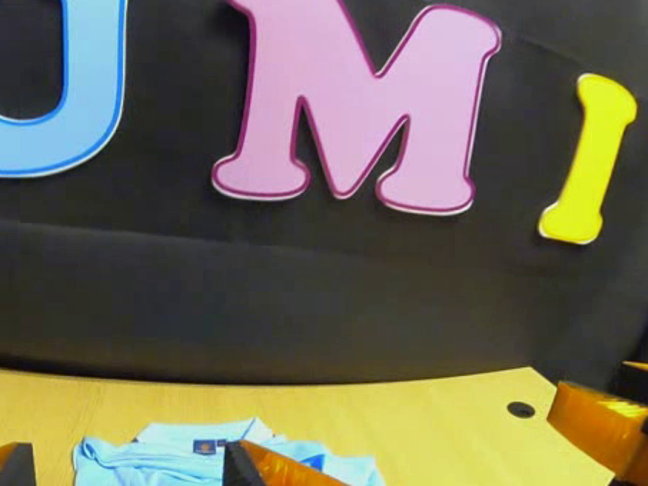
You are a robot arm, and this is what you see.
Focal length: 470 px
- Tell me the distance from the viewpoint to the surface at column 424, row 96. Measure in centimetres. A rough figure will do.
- ~54 centimetres
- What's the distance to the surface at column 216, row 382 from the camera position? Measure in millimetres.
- ~633 millimetres
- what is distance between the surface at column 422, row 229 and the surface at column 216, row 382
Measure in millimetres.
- ~380 millimetres
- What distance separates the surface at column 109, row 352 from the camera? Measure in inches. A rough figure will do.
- ~22 inches
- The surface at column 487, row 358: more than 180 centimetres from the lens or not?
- no
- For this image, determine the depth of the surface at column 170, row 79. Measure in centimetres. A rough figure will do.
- ~44 centimetres
